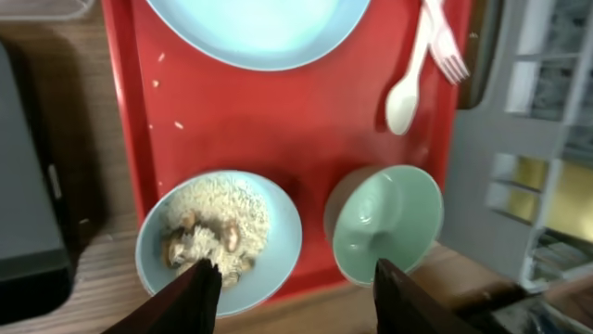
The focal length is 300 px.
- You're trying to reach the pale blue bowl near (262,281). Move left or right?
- Left
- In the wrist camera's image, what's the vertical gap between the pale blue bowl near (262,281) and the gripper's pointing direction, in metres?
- Down: 0.122 m
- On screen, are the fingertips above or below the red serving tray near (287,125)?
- Below
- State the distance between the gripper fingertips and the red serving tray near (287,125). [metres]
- 0.178 m
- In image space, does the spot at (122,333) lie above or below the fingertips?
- Below
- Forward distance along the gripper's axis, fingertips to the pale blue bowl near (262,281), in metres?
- 0.112 m
